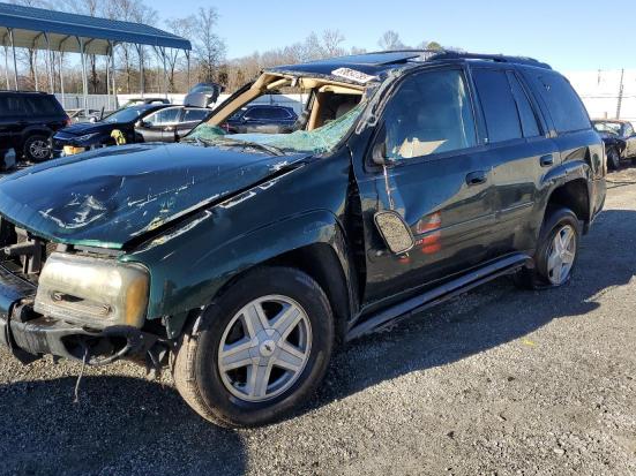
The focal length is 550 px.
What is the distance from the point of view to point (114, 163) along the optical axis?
317cm

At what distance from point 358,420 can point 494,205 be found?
6.26 feet

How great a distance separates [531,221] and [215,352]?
9.76ft

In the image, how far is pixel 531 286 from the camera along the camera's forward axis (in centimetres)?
498

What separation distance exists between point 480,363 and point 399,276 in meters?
0.84

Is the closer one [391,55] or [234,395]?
[234,395]

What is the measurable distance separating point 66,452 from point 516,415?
2.30 metres

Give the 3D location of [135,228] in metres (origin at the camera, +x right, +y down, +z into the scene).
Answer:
(-0.81, -0.04, 2.46)

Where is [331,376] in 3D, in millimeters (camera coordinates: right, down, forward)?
(83, 839, 3372)

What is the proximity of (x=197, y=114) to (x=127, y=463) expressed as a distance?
12984mm

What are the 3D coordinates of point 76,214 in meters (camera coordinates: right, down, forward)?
(-1.13, -0.11, 2.59)

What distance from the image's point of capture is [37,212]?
268 cm

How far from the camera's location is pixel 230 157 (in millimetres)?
3116

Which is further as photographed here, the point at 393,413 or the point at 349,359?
the point at 349,359

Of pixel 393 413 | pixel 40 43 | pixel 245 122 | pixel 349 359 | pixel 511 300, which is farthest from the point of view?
pixel 40 43

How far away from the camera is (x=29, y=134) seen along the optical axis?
47.1 ft

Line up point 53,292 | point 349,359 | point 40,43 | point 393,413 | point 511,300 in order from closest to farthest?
point 53,292 < point 393,413 < point 349,359 < point 511,300 < point 40,43

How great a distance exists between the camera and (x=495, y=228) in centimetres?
407

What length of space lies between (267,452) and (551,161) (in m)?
3.34

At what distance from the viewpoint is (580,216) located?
5.29 meters

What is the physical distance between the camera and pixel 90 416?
290 cm

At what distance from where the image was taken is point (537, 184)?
4.43 m
